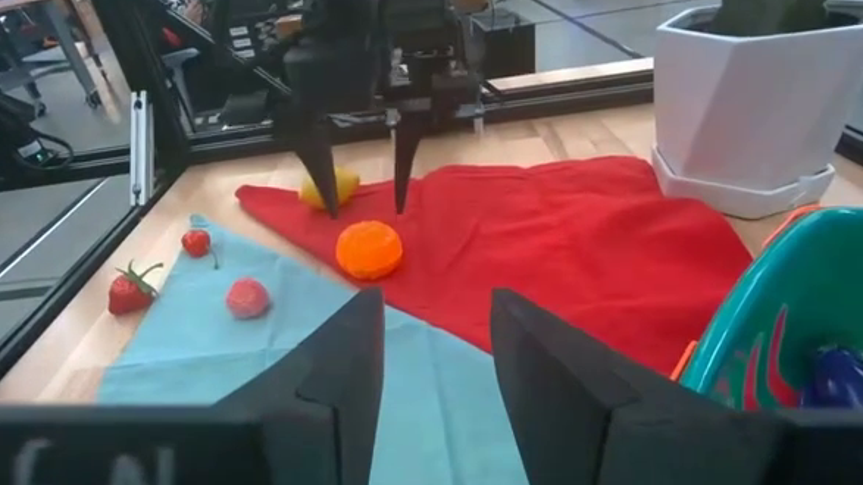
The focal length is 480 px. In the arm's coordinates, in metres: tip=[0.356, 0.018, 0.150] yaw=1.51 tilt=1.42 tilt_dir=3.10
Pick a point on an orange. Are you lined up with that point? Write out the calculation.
Orange: at (369, 249)
Going straight down, the gripper lands: below the image
Offset right in the image ≈ -0.049 m
Offset up in the image ≈ 0.234 m
Image right, in the arm's axes = (cos(yaw), sin(yaw)) = (cos(1.51), sin(1.51)) = (0.061, 0.998)
Image up, in the arm's axes = (-sin(yaw), cos(yaw)) = (-0.998, 0.061)
Move = offset right * image right + offset up * image up = -0.049 * (0.061, 0.998) + 0.234 * (-0.998, 0.061) = (-0.237, -0.035) m
Goal = tip + move = (0.356, 0.018) + (-0.237, -0.035) = (0.119, -0.017) m
Length of the move = sqrt((-0.237)^2 + (-0.035)^2) = 0.240 m
Lined up (within 0.02 m)? 0.240 >= 0.02, so no
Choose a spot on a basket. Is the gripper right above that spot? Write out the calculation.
Basket: at (794, 310)
Going straight down, the gripper lands: below the image
Offset right in the image ≈ 0.171 m
Offset up in the image ≈ 0.098 m
Image right, in the arm's axes = (cos(yaw), sin(yaw)) = (cos(1.51), sin(1.51)) = (0.061, 0.998)
Image up, in the arm's axes = (-sin(yaw), cos(yaw)) = (-0.998, 0.061)
Move = offset right * image right + offset up * image up = 0.171 * (0.061, 0.998) + 0.098 * (-0.998, 0.061) = (-0.087, 0.177) m
Goal = tip + move = (0.356, 0.018) + (-0.087, 0.177) = (0.269, 0.195) m
Length of the move = sqrt((-0.087)^2 + 0.177^2) = 0.197 m
Lined up (within 0.02 m)? 0.197 >= 0.02, so no
